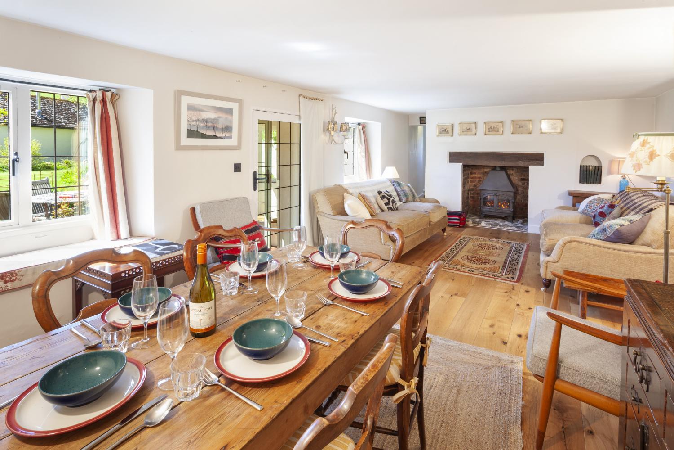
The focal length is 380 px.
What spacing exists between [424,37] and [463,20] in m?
0.40

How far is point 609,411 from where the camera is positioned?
5.34ft

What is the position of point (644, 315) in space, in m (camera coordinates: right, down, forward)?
(0.87, 0.25, 1.07)

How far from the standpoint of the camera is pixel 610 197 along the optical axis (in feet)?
17.3

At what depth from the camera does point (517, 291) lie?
13.1 feet

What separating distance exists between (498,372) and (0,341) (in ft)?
11.0

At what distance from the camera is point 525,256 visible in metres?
5.28

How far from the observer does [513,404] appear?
220 centimetres

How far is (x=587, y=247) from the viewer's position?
3363 millimetres

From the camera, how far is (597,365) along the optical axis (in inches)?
68.0

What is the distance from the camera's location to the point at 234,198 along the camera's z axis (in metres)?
4.10

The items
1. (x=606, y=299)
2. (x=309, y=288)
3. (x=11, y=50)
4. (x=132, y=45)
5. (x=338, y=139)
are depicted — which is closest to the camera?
(x=309, y=288)

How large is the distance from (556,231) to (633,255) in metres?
1.21

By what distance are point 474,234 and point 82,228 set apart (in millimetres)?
5742

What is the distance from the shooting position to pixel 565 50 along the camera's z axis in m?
3.11

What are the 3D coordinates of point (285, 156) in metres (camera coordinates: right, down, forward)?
(-0.68, -0.90, 4.98)

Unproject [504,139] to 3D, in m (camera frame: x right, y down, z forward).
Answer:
(3.12, -1.59, 7.05)

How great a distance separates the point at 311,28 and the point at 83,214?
2.53 m

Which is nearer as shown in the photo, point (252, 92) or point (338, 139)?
point (252, 92)

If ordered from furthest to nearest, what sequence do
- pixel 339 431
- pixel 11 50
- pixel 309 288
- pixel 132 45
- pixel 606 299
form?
pixel 606 299 → pixel 132 45 → pixel 11 50 → pixel 309 288 → pixel 339 431

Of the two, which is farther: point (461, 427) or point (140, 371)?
point (461, 427)

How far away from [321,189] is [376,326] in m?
3.99

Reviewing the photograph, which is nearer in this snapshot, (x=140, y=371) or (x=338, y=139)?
(x=140, y=371)
